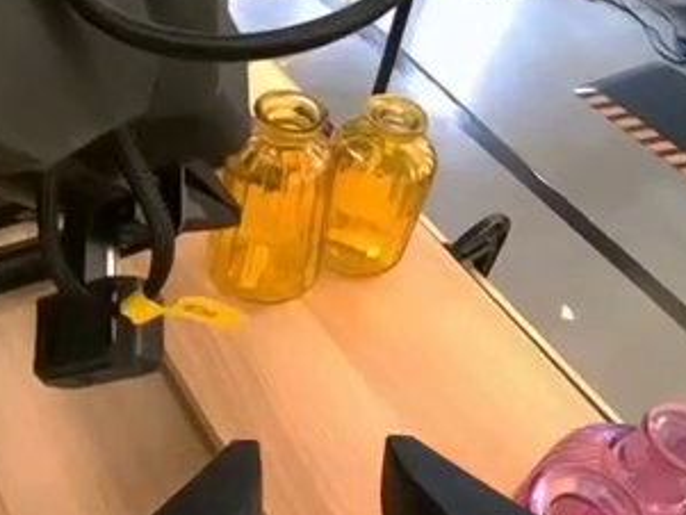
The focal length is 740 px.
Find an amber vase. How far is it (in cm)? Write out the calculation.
Pixel: (267, 249)
Opposite edges: (258, 302), (286, 92)
Apparent span = √((286 − 258)² + (302 − 92)²) = 212 px
Actual span ≈ 11.3 cm
Depth = focal length × actual span ÷ apparent span = 740 × 11.3 ÷ 212 = 39.4 cm
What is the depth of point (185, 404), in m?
0.423
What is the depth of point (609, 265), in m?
1.831
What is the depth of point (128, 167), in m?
0.245
